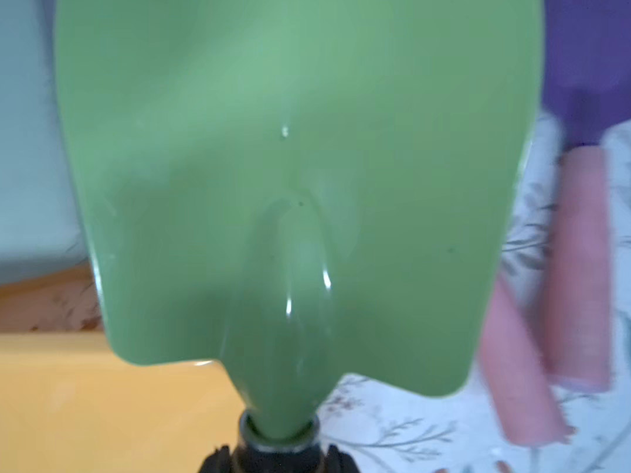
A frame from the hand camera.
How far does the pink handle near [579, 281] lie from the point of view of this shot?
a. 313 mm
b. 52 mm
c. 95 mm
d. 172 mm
d. 172 mm
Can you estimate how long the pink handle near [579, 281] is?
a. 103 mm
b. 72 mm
a. 103 mm
